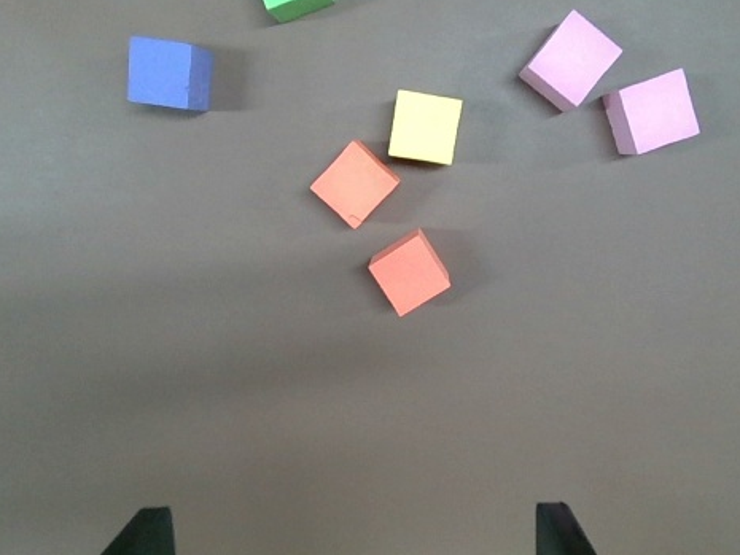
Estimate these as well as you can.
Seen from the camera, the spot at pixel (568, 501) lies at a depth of 69.1 cm.
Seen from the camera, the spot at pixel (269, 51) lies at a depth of 63.5 cm.
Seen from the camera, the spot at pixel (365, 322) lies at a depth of 67.7 cm.
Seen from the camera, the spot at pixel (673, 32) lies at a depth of 58.9 cm.
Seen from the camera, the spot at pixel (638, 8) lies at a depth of 58.9 cm.
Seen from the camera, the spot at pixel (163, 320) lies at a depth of 69.9 cm.
